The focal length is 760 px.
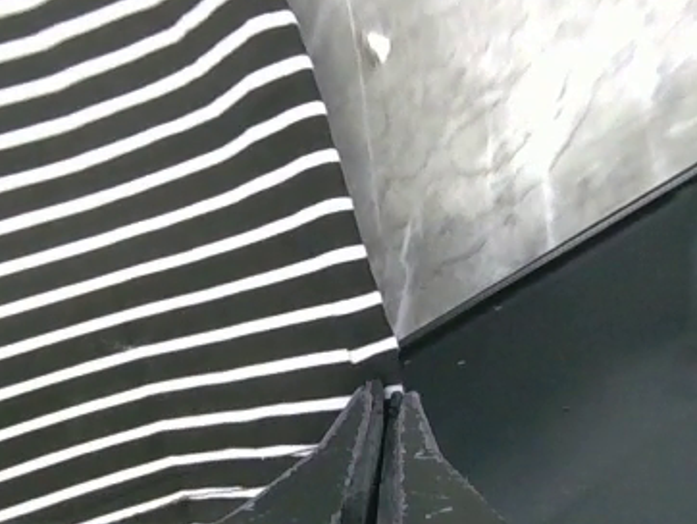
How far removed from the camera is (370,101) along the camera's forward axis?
0.207 meters

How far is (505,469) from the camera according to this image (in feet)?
0.708

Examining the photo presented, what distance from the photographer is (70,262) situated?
17.7 cm

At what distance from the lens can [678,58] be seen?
22.3cm

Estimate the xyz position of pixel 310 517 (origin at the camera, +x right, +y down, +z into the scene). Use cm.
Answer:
(-0.4, 2.9, 8.3)

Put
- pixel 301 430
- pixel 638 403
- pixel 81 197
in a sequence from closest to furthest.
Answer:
pixel 81 197, pixel 301 430, pixel 638 403

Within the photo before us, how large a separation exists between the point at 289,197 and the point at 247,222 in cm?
1.2

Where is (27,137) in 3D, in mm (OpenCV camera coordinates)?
(-70, -27, 174)

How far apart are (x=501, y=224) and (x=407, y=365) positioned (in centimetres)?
4.8

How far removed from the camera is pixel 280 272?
19.5 centimetres

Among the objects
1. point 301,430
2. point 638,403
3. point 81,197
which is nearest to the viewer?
point 81,197

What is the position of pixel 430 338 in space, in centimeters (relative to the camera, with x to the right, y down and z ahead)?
(2.3, 2.2, 21.2)

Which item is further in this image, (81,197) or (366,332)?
(366,332)

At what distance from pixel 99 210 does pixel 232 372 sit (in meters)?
0.050

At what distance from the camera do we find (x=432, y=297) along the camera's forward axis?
0.212 metres

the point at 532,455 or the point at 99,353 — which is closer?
the point at 99,353

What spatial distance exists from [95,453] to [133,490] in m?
0.014

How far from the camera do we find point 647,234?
0.730 feet

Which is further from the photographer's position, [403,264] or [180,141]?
[403,264]

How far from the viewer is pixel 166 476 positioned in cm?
18.8

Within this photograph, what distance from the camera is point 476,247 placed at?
8.41 inches

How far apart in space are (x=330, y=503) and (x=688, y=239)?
178 millimetres
